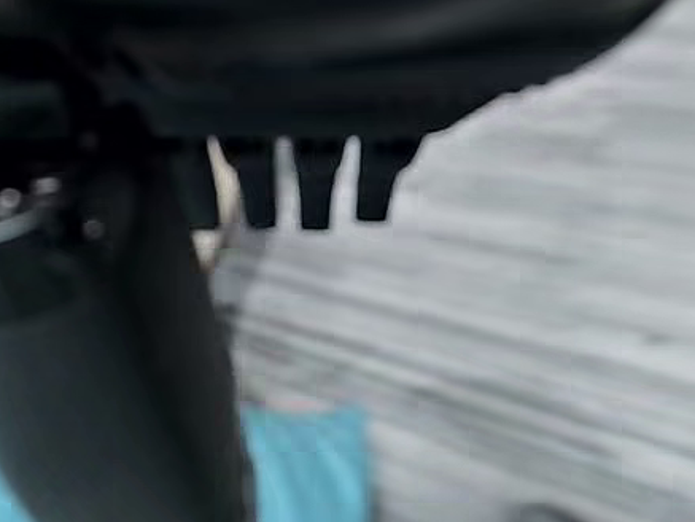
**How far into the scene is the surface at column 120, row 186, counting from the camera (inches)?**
About 2.5 inches

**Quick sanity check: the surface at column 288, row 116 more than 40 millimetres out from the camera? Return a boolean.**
True

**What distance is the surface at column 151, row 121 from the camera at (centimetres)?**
About 6.7 centimetres

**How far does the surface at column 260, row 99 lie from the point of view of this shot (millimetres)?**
About 63 millimetres

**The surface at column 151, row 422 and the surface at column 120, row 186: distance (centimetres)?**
About 3.8 centimetres

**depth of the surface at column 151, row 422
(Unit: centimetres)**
About 7.6 centimetres

